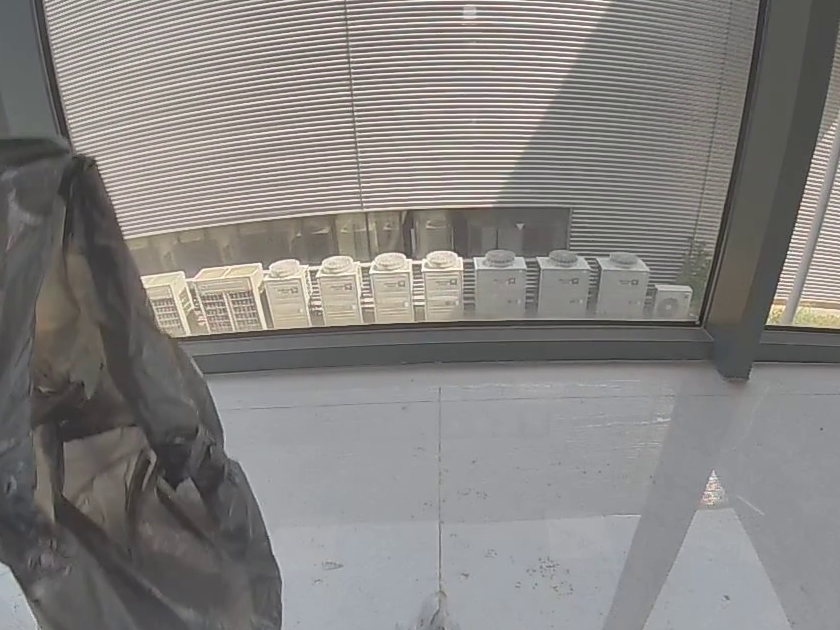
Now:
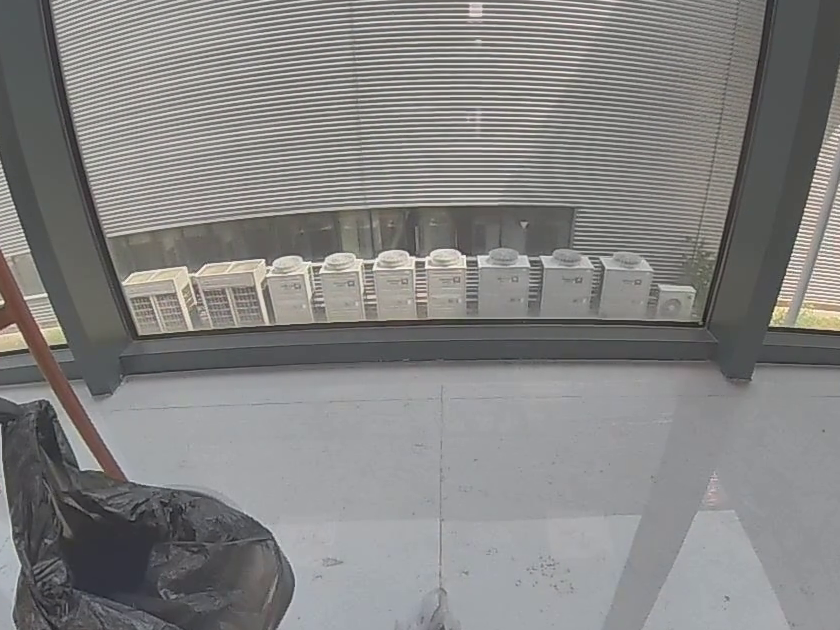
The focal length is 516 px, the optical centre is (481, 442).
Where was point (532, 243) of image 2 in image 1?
[528, 244]
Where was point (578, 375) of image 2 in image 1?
[575, 376]
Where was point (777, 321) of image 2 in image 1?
[774, 320]
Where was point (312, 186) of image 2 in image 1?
[309, 189]
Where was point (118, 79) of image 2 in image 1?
[113, 85]
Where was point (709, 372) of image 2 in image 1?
[706, 371]
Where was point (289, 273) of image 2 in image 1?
[286, 277]
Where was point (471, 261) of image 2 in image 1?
[468, 263]
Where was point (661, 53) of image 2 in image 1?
[655, 53]
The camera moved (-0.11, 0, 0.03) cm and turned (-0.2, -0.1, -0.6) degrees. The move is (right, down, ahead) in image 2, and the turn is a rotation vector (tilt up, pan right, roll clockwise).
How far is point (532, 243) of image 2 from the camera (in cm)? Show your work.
In image 1: (528, 244)
Lens distortion: small
Without the rotation = (528, 244) rotated by (0.2, 0.1, 0.6) degrees = (531, 242)
Disparity in x = 531 - 532 = -1 px, too small to triangulate
Depth by eye ≈ 104.1 cm
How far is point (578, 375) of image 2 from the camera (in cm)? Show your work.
In image 1: (575, 376)
Lens distortion: small
Without the rotation = (575, 376) rotated by (0.2, 0.1, 0.6) degrees = (577, 375)
Disparity in x = 577 - 578 = -1 px, too small to triangulate
Depth by eye ≈ 107.4 cm
